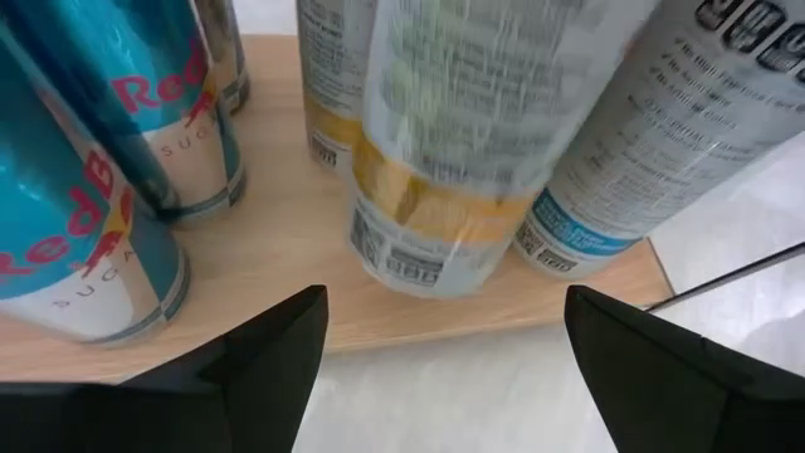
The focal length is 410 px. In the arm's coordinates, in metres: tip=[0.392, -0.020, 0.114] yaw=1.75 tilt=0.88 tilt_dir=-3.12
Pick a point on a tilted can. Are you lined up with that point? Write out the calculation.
Tilted can: at (433, 176)
Spot straight below the gripper: (383, 381)
Error right in the picture ≈ -0.008 m, ignoring height (the point only appears right of the landing spot because of the viewpoint)
Error up in the picture ≈ 0.024 m
Picture right, in the arm's axes = (cos(yaw), sin(yaw)) = (cos(1.75), sin(1.75)) = (-0.178, 0.984)
Picture up, in the arm's axes = (-sin(yaw), cos(yaw)) = (-0.984, -0.178)
Move = error right × picture right + error up × picture up = -0.008 × (-0.178, 0.984) + 0.024 × (-0.984, -0.178) = (-0.022, -0.012) m
Goal = tip + move = (0.392, -0.020) + (-0.022, -0.012) = (0.370, -0.032) m
Distance to move = √((-0.022)² + (-0.012)²) = 0.025 m
Lined up (within 0.02 m)? 0.025 ≥ 0.02, so no
